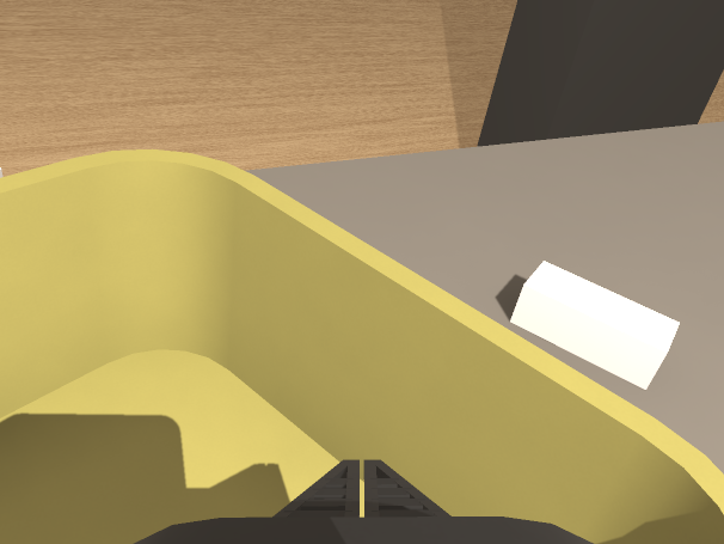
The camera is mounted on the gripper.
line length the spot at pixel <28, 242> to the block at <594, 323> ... 224 millimeters
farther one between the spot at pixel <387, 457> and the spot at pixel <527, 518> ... the spot at pixel <387, 457>
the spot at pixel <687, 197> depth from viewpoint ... 455 millimeters
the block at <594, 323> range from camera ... 288 millimeters
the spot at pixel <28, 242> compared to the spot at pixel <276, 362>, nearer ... the spot at pixel <28, 242>
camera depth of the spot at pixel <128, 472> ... 213 millimeters
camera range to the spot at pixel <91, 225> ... 212 millimeters
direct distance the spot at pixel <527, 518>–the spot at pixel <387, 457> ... 49 millimeters
